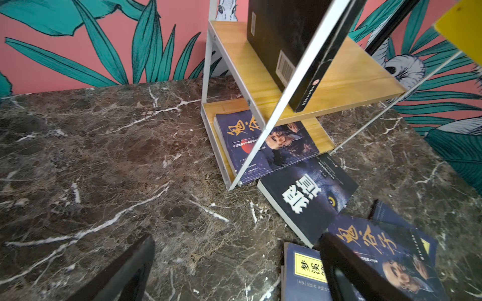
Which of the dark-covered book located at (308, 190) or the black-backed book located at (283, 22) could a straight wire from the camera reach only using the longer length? The dark-covered book
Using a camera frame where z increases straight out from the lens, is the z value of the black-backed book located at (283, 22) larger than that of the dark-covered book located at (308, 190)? No
